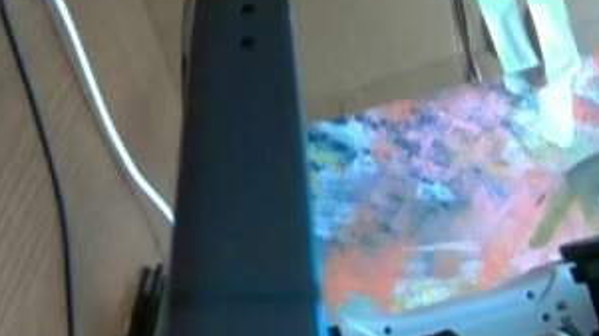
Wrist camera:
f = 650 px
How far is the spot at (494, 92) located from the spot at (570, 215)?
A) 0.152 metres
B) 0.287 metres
B
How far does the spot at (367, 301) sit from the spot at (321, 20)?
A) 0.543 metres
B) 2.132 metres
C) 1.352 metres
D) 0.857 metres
A
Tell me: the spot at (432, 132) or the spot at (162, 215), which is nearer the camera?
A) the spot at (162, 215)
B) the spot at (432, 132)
A
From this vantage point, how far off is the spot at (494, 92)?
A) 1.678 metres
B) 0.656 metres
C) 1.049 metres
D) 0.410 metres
C
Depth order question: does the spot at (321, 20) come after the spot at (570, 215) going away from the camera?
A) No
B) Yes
A
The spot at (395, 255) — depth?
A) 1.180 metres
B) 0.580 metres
A
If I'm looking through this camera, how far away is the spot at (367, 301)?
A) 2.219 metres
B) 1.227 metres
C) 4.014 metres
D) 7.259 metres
B
